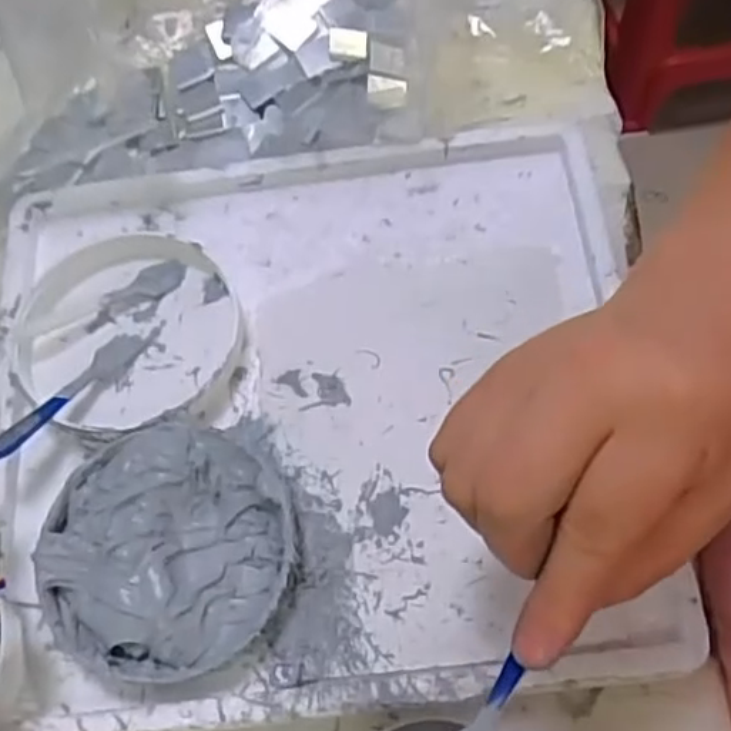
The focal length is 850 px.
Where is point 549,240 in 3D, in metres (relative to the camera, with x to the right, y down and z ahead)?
(0.084, -0.057, 0.388)

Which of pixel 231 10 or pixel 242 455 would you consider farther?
pixel 231 10

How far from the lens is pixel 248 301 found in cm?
38.8

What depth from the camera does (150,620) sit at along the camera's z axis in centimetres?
31.6

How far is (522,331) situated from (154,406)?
16.2 centimetres

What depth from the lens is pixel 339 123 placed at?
42.7 cm

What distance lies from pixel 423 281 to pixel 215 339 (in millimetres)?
96

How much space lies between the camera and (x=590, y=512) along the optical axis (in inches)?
8.66

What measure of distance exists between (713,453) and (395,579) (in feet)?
0.466

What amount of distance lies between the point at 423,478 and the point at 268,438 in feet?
0.224

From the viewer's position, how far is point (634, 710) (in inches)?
11.99

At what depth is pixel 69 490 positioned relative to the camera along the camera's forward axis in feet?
1.119

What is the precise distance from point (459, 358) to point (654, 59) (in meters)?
0.956

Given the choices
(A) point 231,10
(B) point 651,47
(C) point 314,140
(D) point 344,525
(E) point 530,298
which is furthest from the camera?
(B) point 651,47

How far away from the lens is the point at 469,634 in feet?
1.008

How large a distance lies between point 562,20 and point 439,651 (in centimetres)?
34.1

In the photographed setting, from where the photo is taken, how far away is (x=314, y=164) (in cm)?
41.3

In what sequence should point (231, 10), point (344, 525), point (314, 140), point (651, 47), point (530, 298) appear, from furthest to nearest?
point (651, 47) → point (231, 10) → point (314, 140) → point (530, 298) → point (344, 525)

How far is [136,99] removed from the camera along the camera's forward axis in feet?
1.531

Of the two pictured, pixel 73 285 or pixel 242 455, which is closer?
pixel 242 455

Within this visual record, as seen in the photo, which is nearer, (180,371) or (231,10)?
(180,371)

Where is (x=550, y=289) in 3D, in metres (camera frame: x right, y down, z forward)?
(0.082, -0.033, 0.377)

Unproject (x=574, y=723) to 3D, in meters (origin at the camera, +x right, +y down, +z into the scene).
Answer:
(0.077, 0.132, 0.303)
